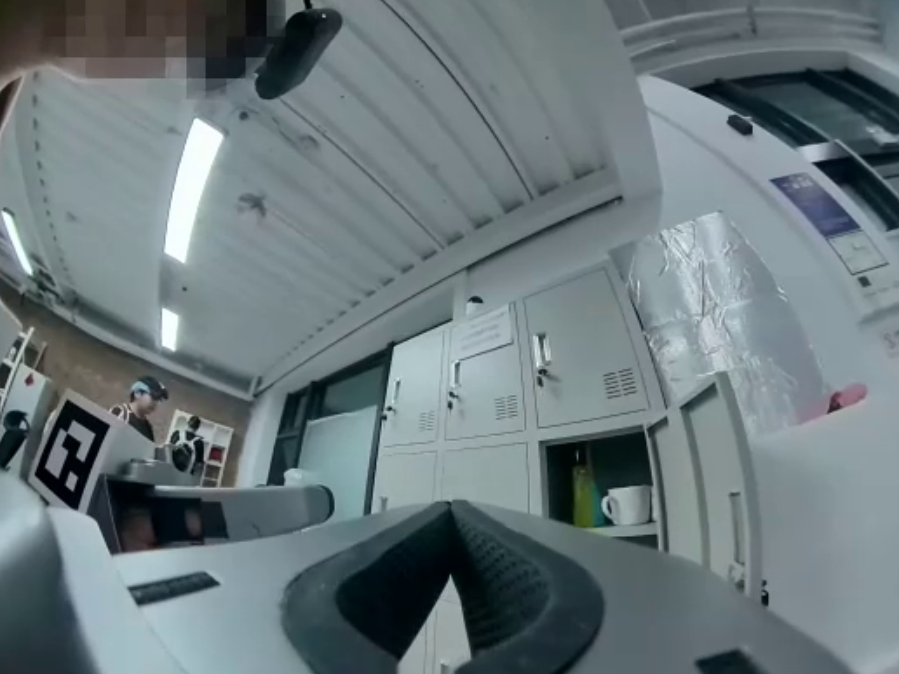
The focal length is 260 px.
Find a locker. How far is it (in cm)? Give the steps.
Location: (581, 347)
Edges: (531, 356), (629, 338)
Size in the image = sqrt((629 - 531)^2 + (356 - 338)^2) = 100 px
Physical size ≈ 25.8 cm
Depth = focal length * physical size / size in the image = 260 * 25.8 / 100 = 67.1 cm
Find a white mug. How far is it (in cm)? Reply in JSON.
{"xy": [624, 505], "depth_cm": 50.2}
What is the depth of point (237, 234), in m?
1.71
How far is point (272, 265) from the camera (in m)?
2.06
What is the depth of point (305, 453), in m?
3.10
